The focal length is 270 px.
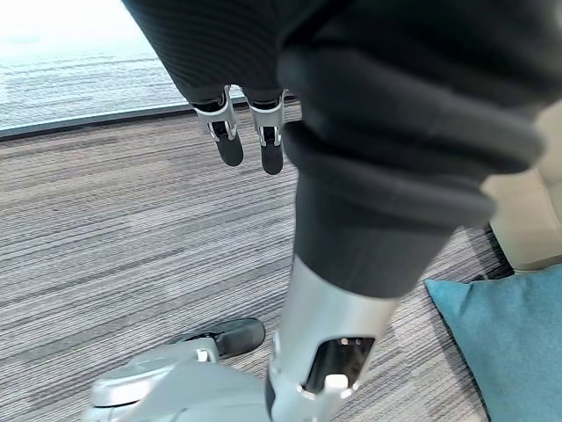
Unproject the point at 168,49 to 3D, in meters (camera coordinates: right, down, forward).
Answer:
(-0.034, -0.051, 0.079)

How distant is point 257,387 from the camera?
0.161 m

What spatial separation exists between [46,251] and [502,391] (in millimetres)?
922

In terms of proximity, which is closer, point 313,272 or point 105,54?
point 313,272

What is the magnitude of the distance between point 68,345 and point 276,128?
581mm

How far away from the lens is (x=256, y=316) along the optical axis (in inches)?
23.38

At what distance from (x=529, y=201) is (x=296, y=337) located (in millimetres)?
773

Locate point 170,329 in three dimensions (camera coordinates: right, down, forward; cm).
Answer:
(-23.1, 20.3, 54.7)

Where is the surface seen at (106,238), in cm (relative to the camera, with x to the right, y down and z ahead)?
(-36.2, 2.4, 55.3)

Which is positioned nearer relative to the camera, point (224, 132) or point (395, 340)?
point (224, 132)

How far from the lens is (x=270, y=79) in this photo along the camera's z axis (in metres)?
0.089

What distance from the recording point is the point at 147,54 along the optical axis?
2.125 ft

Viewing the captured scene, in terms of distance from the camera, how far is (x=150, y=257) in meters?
0.566

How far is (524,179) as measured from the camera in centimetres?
62.2

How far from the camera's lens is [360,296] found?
0.067 meters

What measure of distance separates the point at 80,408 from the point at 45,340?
0.136 metres

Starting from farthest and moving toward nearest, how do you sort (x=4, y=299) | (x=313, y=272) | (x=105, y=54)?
1. (x=105, y=54)
2. (x=4, y=299)
3. (x=313, y=272)

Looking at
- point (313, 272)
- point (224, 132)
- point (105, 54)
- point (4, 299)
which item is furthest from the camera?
point (105, 54)

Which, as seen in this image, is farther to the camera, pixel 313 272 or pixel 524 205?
pixel 524 205

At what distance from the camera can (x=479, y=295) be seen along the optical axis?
59.5 centimetres

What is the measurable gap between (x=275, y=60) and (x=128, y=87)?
70.2 centimetres

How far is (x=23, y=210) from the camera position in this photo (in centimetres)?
52.7
